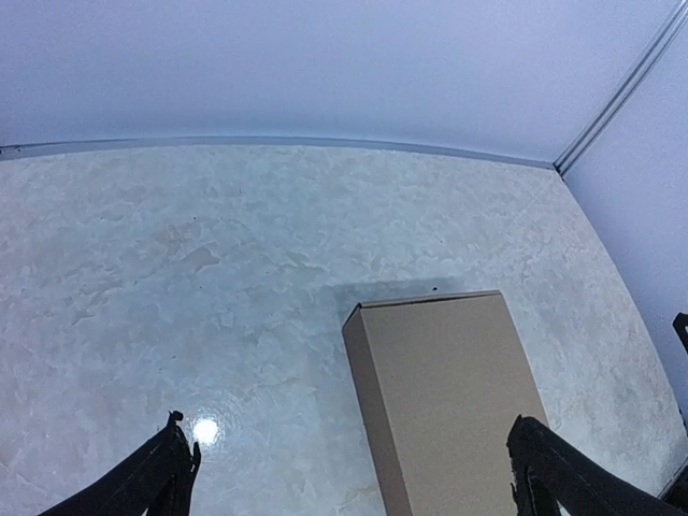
What is the current distance between the fingertips and the box at <443, 378>?
About 10.6 inches
